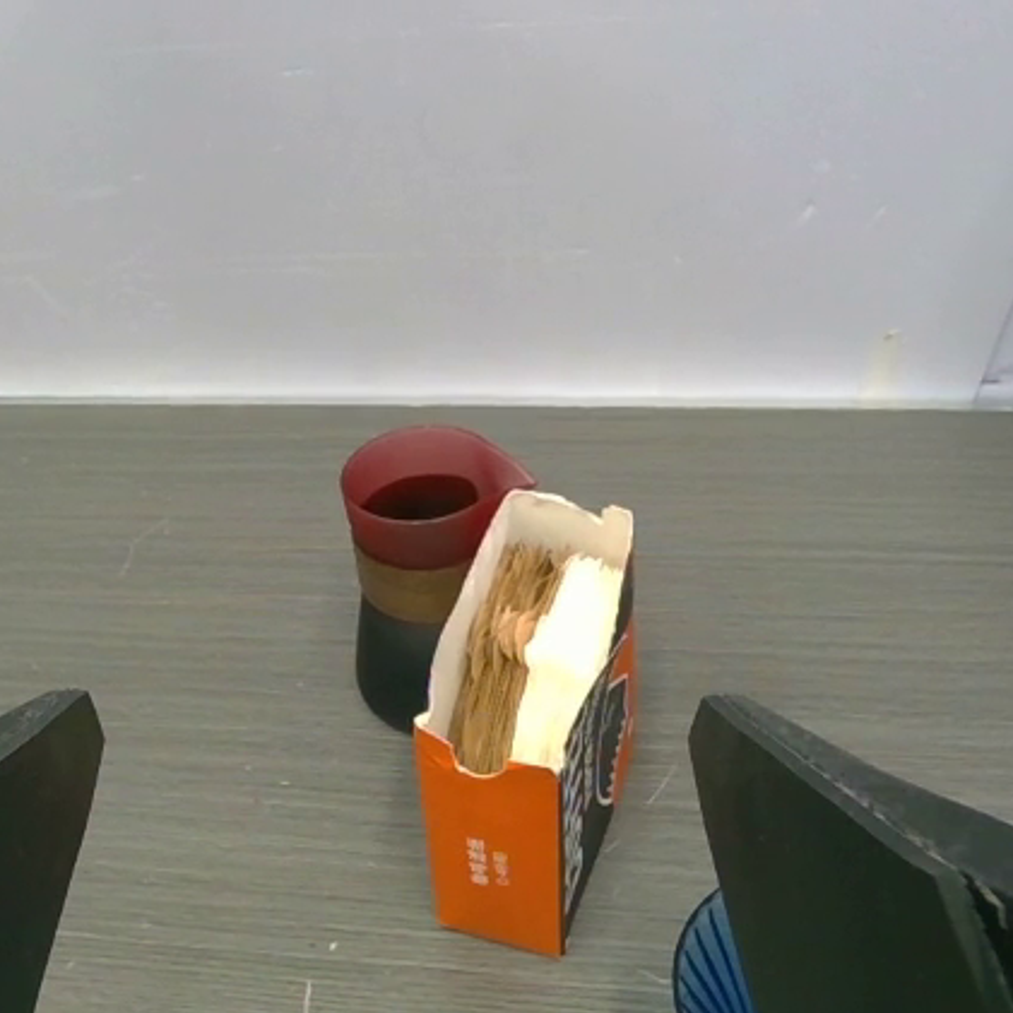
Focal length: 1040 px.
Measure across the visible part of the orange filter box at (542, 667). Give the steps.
True span ≈ 17.7 cm
Edges: (470, 931), (586, 512)
Span in the image = √((586 - 470)² + (931 - 512)²) = 435 px
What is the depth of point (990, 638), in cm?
52.6
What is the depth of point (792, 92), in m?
0.59
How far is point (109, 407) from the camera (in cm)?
77.7
